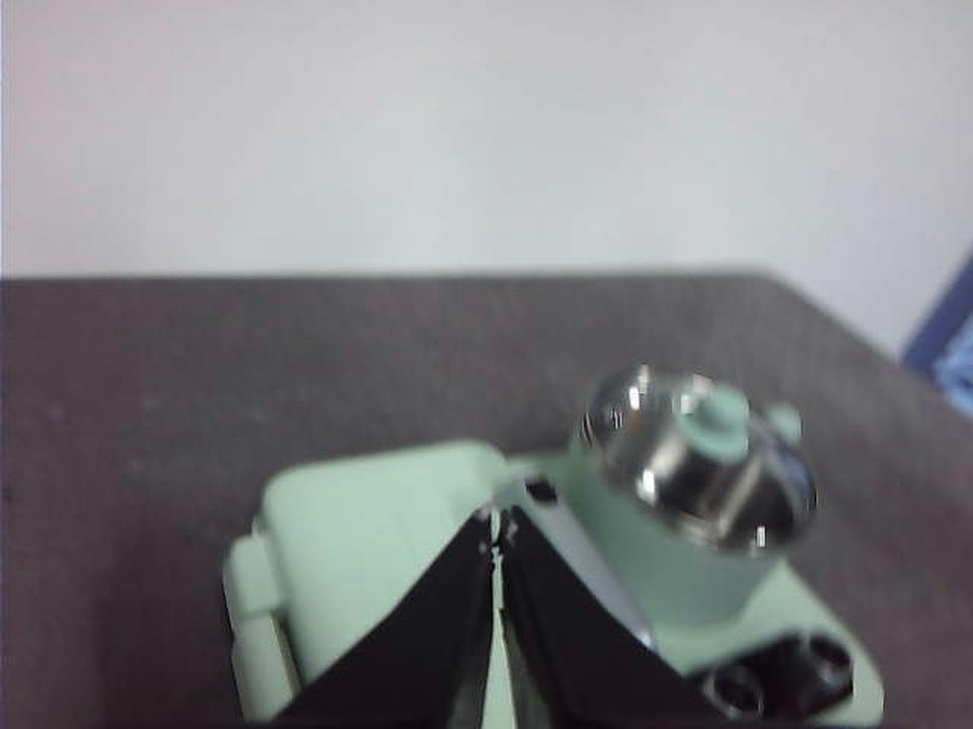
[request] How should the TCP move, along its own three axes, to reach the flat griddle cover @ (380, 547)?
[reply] Left: 2.7 inches, down: 6.4 inches, forward: 8.9 inches
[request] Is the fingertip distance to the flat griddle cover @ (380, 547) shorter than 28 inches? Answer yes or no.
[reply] Yes
